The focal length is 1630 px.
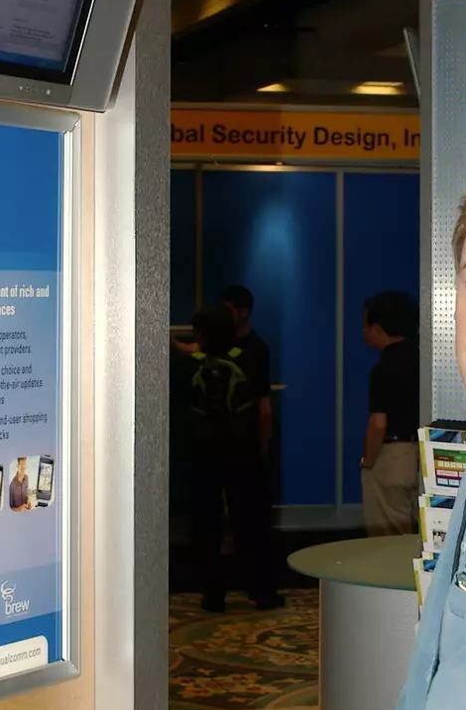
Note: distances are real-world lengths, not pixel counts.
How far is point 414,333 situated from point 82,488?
577 cm

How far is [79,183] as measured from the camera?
244 cm

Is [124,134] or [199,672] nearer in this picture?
[124,134]

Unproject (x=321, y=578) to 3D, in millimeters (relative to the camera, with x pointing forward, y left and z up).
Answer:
(4485, -245, -618)

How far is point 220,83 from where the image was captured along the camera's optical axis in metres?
9.91

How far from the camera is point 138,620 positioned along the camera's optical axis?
250 centimetres

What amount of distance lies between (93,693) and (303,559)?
2291mm

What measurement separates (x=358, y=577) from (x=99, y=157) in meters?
2.19

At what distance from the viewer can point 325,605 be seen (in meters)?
4.52

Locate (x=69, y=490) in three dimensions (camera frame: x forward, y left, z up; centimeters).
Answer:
(244, 24, -20)

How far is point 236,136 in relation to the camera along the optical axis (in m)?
9.81

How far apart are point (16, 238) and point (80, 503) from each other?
0.42m

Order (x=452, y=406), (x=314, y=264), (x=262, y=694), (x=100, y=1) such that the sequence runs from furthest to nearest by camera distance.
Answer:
1. (x=314, y=264)
2. (x=262, y=694)
3. (x=452, y=406)
4. (x=100, y=1)

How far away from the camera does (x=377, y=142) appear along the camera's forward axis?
1008 cm

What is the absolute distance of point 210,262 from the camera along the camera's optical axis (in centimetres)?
978

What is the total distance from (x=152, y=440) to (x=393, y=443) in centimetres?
563

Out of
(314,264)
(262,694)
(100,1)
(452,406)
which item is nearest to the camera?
(100,1)

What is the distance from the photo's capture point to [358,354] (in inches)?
401

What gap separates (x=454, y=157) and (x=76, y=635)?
2.60 meters

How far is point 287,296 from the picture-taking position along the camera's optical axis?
1001 centimetres

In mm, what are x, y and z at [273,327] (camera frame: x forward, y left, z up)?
(10019, -248, 171)

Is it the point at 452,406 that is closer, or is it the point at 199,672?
the point at 452,406
